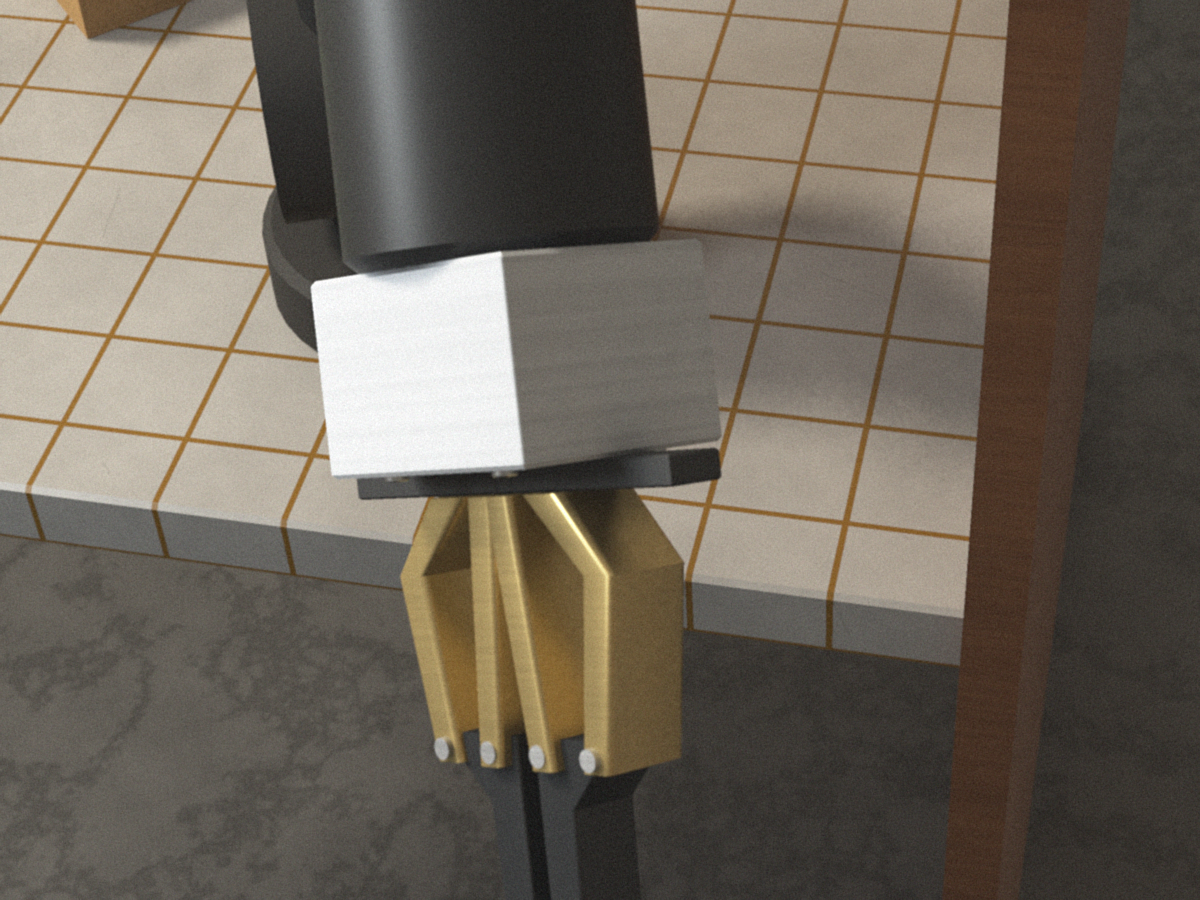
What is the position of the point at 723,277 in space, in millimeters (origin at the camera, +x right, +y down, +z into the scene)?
(47, -66, 930)

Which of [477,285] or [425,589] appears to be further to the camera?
[425,589]

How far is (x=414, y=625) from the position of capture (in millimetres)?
499

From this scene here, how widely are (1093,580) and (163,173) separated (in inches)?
46.17

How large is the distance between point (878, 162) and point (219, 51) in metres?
0.294

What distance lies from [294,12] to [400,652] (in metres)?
1.193

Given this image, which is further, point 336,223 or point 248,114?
point 248,114

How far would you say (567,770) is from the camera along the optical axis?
47.0 centimetres

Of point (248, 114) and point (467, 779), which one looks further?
point (467, 779)

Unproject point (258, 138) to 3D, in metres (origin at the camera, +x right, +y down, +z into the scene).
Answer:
(-0.142, -0.129, 1.009)

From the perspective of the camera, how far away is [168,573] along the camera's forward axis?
2053mm

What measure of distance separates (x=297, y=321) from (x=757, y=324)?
0.564 ft

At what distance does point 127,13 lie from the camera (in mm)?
1068

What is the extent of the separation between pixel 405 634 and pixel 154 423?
111.1cm

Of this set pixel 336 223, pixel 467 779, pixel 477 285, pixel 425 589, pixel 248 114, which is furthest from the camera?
pixel 467 779

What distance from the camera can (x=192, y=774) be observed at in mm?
1899

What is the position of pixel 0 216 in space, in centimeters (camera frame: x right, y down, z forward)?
(-24.2, -9.4, 98.2)

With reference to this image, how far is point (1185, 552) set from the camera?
6.577ft

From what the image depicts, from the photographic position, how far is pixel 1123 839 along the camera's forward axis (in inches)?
71.12

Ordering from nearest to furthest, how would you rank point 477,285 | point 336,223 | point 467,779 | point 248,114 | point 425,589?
point 477,285, point 425,589, point 336,223, point 248,114, point 467,779

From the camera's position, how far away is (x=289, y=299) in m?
0.901

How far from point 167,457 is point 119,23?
10.86 inches

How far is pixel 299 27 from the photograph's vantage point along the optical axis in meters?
0.824
